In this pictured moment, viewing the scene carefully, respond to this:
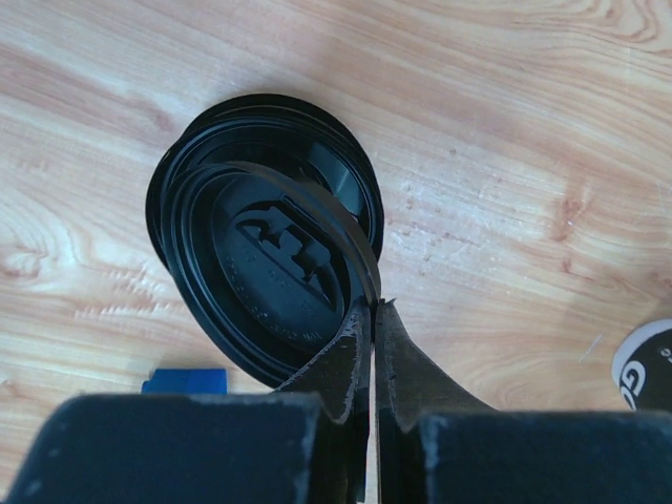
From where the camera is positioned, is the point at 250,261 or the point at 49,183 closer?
the point at 250,261

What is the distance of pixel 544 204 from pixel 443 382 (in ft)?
0.610

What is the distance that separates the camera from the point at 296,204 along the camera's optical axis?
0.503 feet

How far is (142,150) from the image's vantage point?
0.705 feet

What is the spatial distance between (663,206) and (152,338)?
294 mm

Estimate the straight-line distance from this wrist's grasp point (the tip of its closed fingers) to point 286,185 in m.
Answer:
0.050

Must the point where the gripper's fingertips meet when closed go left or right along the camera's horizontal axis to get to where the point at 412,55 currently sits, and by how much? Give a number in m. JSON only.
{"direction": "right", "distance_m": 0.022}

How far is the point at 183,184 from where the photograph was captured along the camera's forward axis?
163 millimetres

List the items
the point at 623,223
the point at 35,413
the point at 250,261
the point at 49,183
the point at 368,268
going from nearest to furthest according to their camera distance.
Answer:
the point at 368,268
the point at 250,261
the point at 49,183
the point at 623,223
the point at 35,413

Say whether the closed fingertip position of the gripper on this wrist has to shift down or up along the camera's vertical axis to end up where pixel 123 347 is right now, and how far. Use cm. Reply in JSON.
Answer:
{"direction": "down", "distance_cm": 3.3}

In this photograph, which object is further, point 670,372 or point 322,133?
point 670,372

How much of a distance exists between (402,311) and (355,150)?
0.103 m

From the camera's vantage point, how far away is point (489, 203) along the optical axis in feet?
0.766

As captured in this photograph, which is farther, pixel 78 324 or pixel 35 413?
pixel 35 413

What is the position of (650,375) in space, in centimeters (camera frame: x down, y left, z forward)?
(7.3, -18.5, 24.8)

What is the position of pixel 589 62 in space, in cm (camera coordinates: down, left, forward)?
(-9.1, -12.2, 20.7)

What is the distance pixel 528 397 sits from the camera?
289mm

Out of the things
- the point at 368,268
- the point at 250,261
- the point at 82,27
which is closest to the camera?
the point at 368,268

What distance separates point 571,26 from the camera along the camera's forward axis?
20.0 cm

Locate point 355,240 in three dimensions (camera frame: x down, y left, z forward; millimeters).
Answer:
(-3, -7, 144)

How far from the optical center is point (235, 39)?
19.8 centimetres

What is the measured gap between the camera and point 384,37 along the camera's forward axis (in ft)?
0.656

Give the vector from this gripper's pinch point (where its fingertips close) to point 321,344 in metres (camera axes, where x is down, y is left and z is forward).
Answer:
(0.016, 0.018, 0.023)

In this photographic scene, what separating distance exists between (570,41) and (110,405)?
0.780 ft

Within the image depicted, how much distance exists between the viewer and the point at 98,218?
227mm

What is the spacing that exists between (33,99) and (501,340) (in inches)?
10.50

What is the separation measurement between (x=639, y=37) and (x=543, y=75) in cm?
5.0
